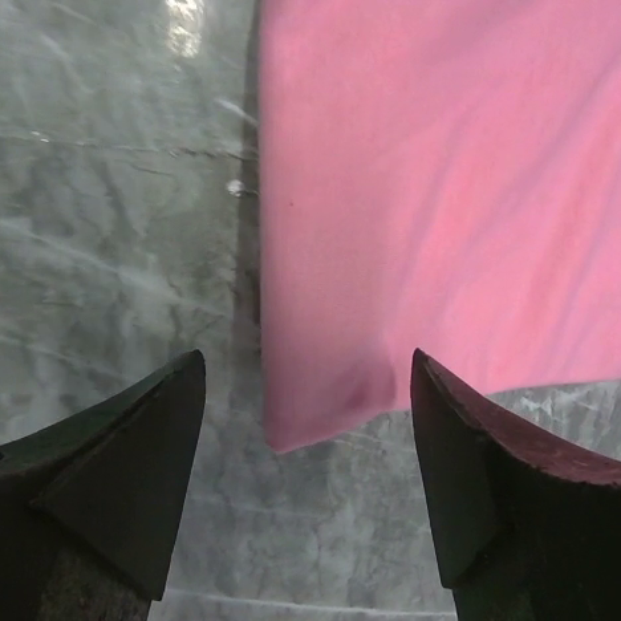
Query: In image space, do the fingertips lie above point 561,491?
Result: yes
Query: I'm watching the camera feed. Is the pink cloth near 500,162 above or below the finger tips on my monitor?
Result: above
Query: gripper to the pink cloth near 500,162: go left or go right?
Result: right
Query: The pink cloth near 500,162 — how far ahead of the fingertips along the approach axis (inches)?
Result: 2.3 in
